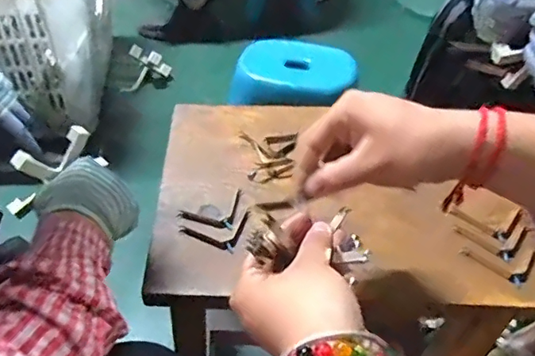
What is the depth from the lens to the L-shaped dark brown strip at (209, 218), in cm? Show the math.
Edges: (178, 215), (241, 192)
Physical span parallel to the image plane: about 7.2 cm
Span in pixels = sqrt((241 - 178)^2 + (215 - 192)^2) = 67 px
Focal length: about 510 px
Depth = focal length * physical span / span in pixels = 510 * 7.2 / 67 = 54.8 cm
